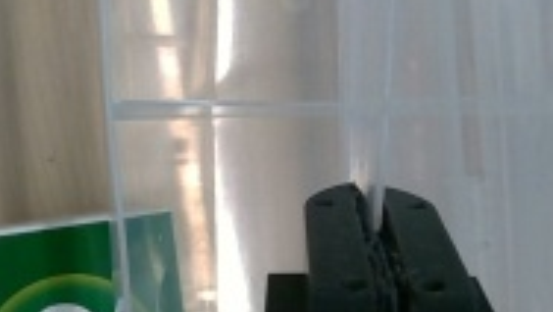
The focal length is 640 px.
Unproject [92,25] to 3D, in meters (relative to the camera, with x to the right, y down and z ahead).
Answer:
(-0.079, -0.056, 0.286)

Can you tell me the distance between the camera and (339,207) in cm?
11.3

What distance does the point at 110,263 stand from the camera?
0.208m

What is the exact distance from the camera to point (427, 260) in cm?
8.6

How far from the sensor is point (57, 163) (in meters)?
0.278

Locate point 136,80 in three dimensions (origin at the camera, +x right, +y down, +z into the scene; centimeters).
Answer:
(-6.0, -3.2, 28.2)

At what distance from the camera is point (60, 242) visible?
20.0cm

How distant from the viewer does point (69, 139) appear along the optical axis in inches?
11.04

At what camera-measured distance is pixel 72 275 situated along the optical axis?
0.656 feet

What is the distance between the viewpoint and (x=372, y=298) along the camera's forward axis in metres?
0.080

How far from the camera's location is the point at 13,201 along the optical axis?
0.271m

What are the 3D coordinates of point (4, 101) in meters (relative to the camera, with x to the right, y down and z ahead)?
(-0.113, -0.022, 0.273)
